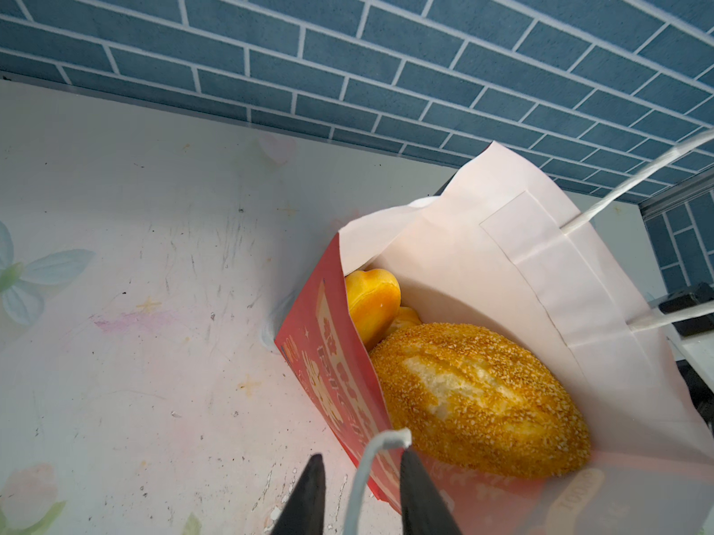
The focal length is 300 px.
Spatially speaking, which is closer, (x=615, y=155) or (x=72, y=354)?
(x=72, y=354)

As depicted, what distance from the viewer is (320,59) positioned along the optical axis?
1.245ft

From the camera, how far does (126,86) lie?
39.9cm

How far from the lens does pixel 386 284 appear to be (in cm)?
24.2

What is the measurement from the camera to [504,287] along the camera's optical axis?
0.206 metres

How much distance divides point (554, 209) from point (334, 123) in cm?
37.0

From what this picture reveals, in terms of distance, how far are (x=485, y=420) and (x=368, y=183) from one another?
363 millimetres

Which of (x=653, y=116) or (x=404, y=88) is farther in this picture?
(x=653, y=116)

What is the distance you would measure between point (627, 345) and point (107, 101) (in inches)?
22.85

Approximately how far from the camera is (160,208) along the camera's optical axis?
374mm

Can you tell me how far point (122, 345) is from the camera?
31.4 centimetres

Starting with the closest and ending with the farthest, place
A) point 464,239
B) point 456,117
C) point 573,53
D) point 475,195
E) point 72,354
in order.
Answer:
point 475,195 → point 464,239 → point 72,354 → point 573,53 → point 456,117

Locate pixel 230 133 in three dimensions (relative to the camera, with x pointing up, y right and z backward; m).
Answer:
(0.172, -0.175, -0.434)

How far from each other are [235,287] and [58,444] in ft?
0.678

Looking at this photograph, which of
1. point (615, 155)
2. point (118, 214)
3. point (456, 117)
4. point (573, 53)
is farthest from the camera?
point (615, 155)

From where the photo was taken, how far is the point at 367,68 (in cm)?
39.0

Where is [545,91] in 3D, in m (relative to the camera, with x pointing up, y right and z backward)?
(0.227, 0.263, -0.433)

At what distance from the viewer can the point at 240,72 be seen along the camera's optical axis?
1.278ft

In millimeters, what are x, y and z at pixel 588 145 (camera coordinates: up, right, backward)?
(197, 404, -533)

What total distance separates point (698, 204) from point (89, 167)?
1086mm

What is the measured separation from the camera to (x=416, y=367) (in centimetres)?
22.0

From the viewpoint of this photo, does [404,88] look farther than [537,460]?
Yes

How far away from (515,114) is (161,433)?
597 mm
